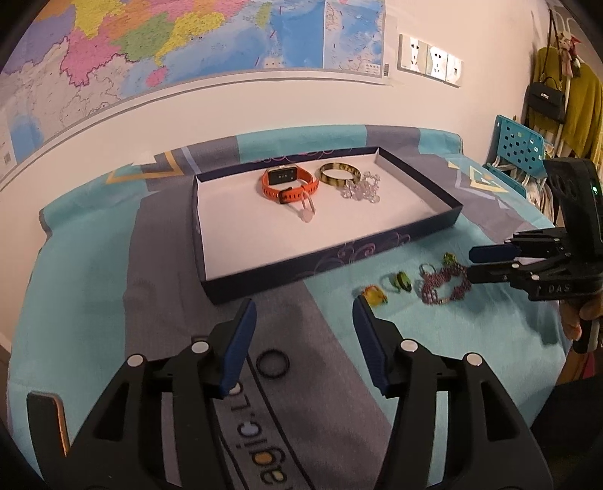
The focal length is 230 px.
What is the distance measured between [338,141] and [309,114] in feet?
0.245

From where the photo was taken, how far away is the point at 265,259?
0.685 ft

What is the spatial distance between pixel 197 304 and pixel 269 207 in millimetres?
141

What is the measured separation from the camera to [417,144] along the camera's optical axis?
481 millimetres

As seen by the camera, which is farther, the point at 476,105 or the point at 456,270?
the point at 476,105

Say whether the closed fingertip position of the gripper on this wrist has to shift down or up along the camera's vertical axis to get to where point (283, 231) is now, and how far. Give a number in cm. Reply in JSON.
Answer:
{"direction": "up", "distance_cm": 4.7}

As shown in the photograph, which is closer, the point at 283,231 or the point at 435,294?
the point at 435,294

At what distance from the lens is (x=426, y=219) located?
21.4 cm

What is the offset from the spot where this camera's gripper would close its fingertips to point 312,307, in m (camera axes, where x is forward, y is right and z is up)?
(0.046, 0.007, -0.016)

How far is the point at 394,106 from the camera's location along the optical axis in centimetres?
42.0

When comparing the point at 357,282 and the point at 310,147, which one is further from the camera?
the point at 310,147

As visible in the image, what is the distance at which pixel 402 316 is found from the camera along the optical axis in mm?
170

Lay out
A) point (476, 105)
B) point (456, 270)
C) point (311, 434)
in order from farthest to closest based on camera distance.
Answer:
point (476, 105) → point (456, 270) → point (311, 434)

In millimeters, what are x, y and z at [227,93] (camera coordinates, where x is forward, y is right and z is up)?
(299, -121, 239)

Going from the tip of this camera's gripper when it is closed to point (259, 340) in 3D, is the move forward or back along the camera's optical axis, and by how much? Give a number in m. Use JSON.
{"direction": "forward", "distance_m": 0.024}

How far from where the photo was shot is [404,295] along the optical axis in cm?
18.5

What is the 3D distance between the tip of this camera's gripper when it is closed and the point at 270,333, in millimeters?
49

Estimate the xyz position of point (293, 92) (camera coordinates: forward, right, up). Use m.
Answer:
(0.338, -0.018, 0.260)

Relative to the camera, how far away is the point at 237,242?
224 millimetres

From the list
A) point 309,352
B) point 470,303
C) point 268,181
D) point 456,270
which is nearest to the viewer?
point 309,352

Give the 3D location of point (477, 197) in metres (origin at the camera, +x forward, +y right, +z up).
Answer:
(0.317, 0.305, 0.080)

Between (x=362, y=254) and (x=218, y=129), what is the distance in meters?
0.305

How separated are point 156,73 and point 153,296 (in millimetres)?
321

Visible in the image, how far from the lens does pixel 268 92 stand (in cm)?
32.3

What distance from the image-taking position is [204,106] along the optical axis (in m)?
0.298

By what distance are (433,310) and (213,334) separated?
0.175 meters
